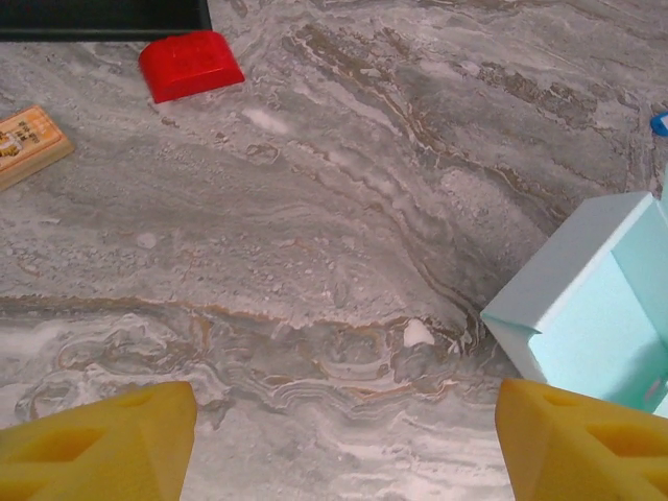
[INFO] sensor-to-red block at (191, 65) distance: 26.7 cm
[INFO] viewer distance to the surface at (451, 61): 34.7 cm
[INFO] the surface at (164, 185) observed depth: 25.8 cm
